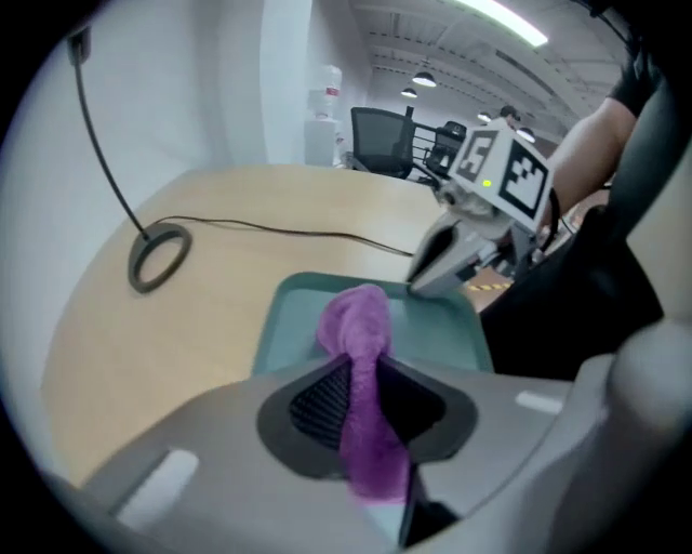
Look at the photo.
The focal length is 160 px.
Query: Taking depth into account, what's the distance between the cloth at pixel (357, 319) and the tray at pixel (446, 326)? (Unit: centimeters) Leave out the unit.
Result: 12
Query: Taking depth into account, what's the distance between the spot at pixel (354, 324) and the spot at pixel (476, 228)? (Unit: centimeters) Leave out the unit.
Result: 14
Query: Taking depth into account, what's the distance between the spot at pixel (417, 355) and the spot at pixel (267, 174)? (Unit: centimeters) Leave out the unit.
Result: 52
Query: Taking depth into account, what's the distance between the spot at pixel (416, 254) and the spot at pixel (323, 417)? (Unit: centimeters) Leave out the unit.
Result: 19
Query: Depth of the cloth at pixel (357, 319) from the viewer? (Unit: centimeters) Leave out the unit.
Result: 12
